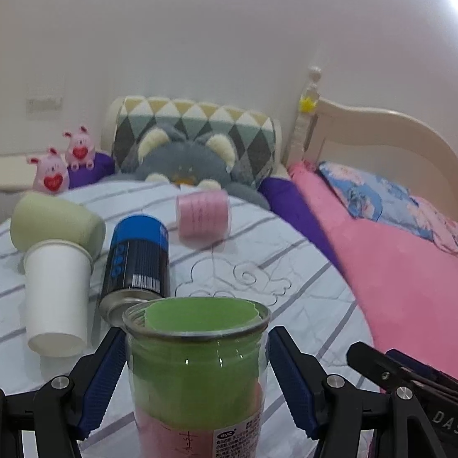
With the white paper cup @ 56,299 as reference, camera depth of the pink cup @ 204,213: farther.
Horizontal move in the image needed to bring the pale green cup @ 56,227 to the pink cup @ 204,213: right.
Which way the pink cup @ 204,213 moves to reach the white paper cup @ 56,299, left or right in the image: left.
Looking at the image, the pale green cup @ 56,227 is positioned relative to the white paper cup @ 56,299 in this vertical direction: up.
